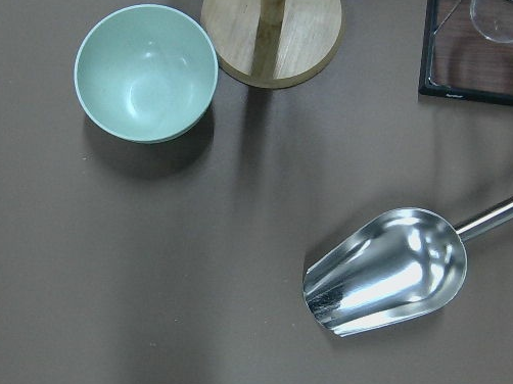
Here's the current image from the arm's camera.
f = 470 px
Operator: width of the pale green bowl?
A) 2 inches B) 5 inches C) 1 inch D) 3 inches
Robot: B
Operator: What depth would a depth sensor at the camera report for the metal scoop?
A) 17 inches B) 31 inches
Robot: A
Operator: Could you tell me how far apart the metal scoop at pixel (x=399, y=269) and the pale green bowl at pixel (x=146, y=66) really are?
A) 6 inches B) 13 inches
Robot: B
Operator: Please report the distance between the lens and the pale green bowl.
A) 19 inches B) 4 inches C) 9 inches
Robot: A
